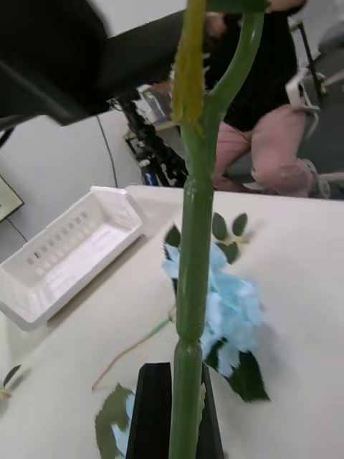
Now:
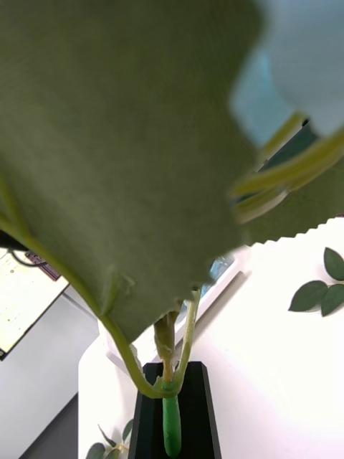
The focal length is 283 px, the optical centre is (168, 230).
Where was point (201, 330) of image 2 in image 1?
[99, 284]
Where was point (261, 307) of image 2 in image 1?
[156, 263]
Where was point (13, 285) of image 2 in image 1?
out of view
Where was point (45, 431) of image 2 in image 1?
out of view
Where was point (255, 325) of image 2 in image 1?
[147, 278]
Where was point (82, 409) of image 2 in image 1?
out of view
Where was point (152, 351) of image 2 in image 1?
[47, 305]
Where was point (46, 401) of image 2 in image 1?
out of view
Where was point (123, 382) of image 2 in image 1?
[13, 336]
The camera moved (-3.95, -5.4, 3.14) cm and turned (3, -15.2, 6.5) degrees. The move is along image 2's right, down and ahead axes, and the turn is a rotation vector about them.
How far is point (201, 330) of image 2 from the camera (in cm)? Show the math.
Same point in image 1: (99, 284)
Lens distortion: small
Corrected for the turn = (99, 284) rotated by (-3, 15.2, -6.5) degrees = (182, 301)
Parallax in y = 301 − 330 = -29 px
Pixels from centre = 301 − 230 = 71 px
Depth = (focal length × move down − pixels from centre × move ahead) / parallax = (283 × (-5.4) − 71 × 3.14) / (-29) = (-1528.2 − 222.94) / (-29) = -1751.14 / (-29) = 60.4 cm
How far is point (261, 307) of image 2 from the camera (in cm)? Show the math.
Same point in image 1: (156, 263)
Lens distortion: small
Corrected for the turn = (156, 263) rotated by (-3, 15.2, -6.5) degrees = (237, 276)
Parallax in y = 276 − 307 = -31 px
Pixels from centre = 276 − 230 = 46 px
Depth = (focal length × move down − pixels from centre × move ahead) / parallax = (283 × (-5.4) − 46 × 3.14) / (-31) = (-1528.2 − 144.44) / (-31) = -1672.64 / (-31) = 54.0 cm
